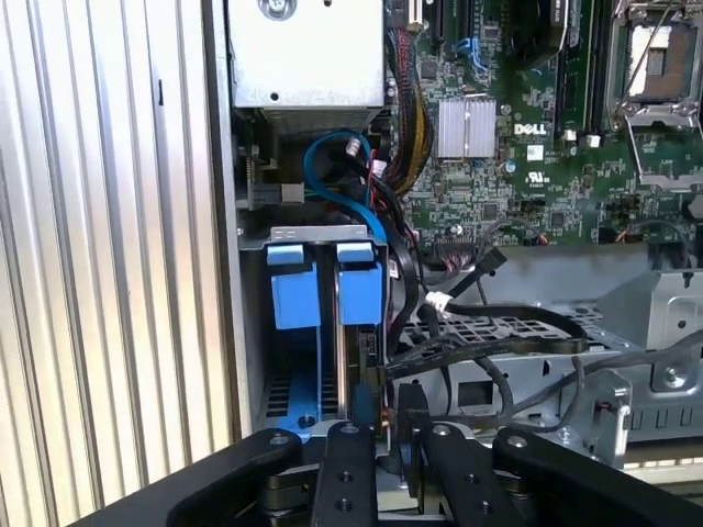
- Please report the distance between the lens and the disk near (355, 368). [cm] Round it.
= 22
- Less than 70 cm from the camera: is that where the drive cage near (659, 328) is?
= yes
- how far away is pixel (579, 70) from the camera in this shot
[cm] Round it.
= 31
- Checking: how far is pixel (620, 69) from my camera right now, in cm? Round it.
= 33
